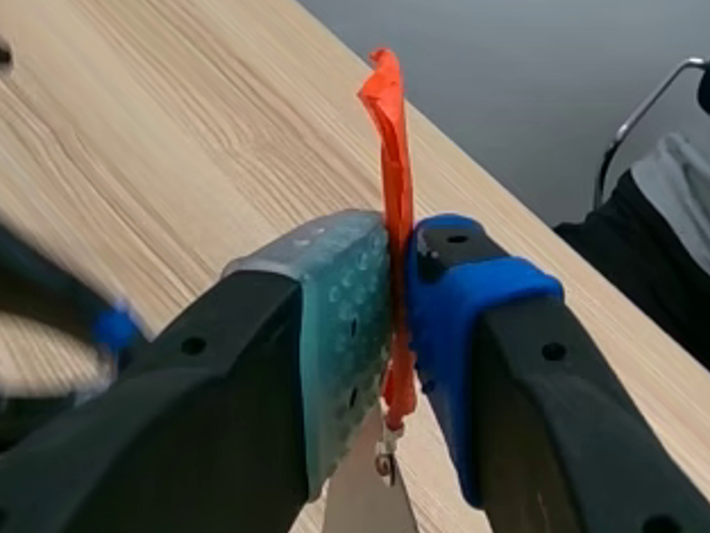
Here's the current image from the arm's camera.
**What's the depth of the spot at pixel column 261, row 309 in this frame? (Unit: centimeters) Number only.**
9.5

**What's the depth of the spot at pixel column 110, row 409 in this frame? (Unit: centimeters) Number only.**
7.9

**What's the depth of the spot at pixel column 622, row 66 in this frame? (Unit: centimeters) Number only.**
100.5

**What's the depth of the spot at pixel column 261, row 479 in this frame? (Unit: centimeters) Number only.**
9.9

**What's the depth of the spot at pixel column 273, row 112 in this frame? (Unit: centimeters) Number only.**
59.5

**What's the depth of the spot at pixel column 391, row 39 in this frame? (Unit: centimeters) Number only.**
100.9

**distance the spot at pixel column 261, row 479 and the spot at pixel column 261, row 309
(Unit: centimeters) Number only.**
1.9

